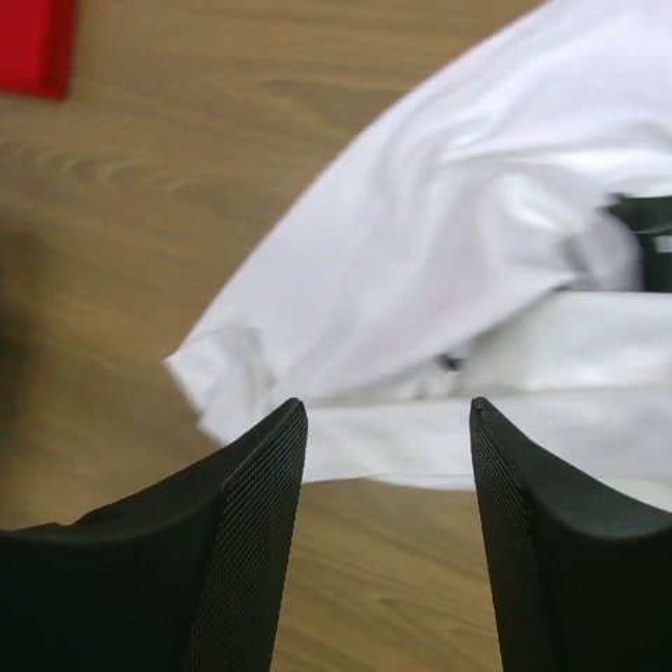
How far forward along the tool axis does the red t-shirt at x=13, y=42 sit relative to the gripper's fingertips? 32.3 cm.
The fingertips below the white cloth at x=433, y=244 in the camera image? Yes.
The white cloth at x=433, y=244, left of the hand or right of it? Right.
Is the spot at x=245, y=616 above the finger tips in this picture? No.
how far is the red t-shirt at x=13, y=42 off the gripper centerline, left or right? Left 26.6 cm.
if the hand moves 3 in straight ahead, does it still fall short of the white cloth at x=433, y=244 Yes.
